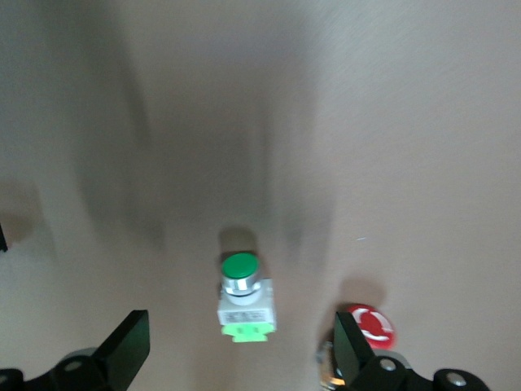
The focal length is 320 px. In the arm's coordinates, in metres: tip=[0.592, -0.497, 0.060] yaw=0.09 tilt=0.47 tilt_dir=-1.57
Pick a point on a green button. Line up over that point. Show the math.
Green button: pixel (241, 265)
Going straight down, the gripper lands at: (247, 275)
Error right in the image ≈ -0.005 m
Error up in the image ≈ 0.002 m
Image right, in the arm's axes = (cos(yaw), sin(yaw)) = (cos(0.09), sin(0.09)) = (0.996, 0.090)
Image up, in the arm's axes = (-sin(yaw), cos(yaw)) = (-0.090, 0.996)
Move = error right × image right + error up × image up = -0.005 × (0.996, 0.090) + 0.002 × (-0.090, 0.996) = (-0.005, 0.002) m
New position = tip + move = (0.592, -0.497) + (-0.005, 0.002) = (0.587, -0.495) m
Length of the move = √((-0.005)² + 0.002²) = 0.005 m
Lined up before the move (within 0.02 m)? 0.005 < 0.02, so yes
